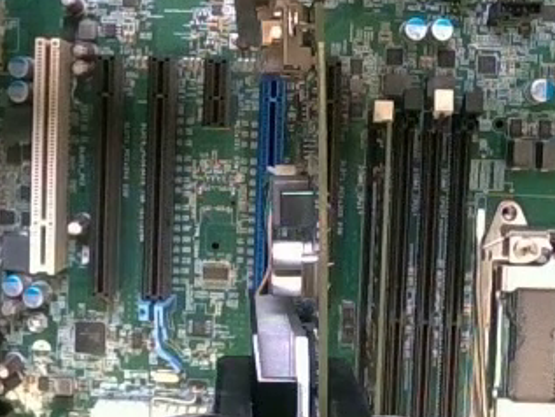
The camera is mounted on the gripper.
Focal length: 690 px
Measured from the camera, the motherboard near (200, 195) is 26 cm away.
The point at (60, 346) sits 26 cm from the camera.
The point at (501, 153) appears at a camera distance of 25 cm.
